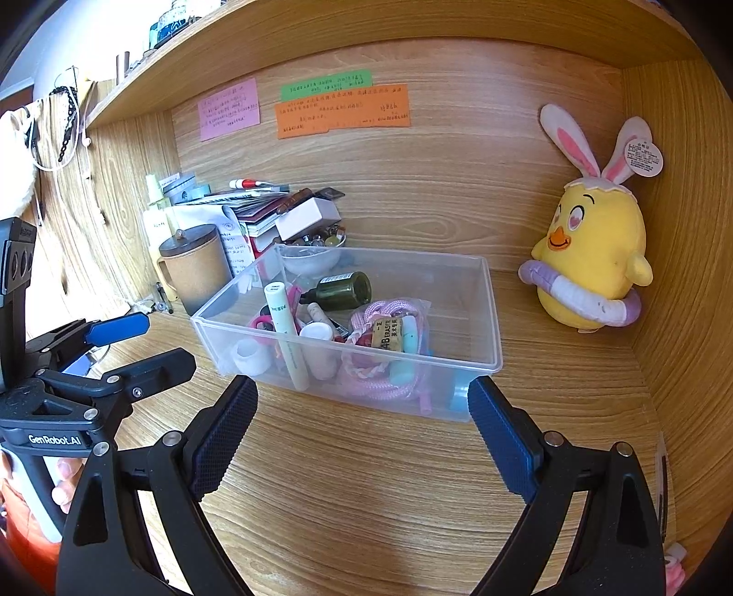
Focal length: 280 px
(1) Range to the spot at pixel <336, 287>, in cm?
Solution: 30.4 cm
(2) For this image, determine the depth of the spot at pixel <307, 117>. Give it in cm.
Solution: 35.3 cm
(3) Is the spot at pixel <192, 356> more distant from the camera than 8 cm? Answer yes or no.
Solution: Yes
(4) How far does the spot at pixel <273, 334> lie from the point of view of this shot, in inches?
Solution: 8.0 in
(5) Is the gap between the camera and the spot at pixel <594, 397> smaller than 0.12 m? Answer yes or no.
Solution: No
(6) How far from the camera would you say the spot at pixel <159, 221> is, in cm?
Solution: 32.7 cm
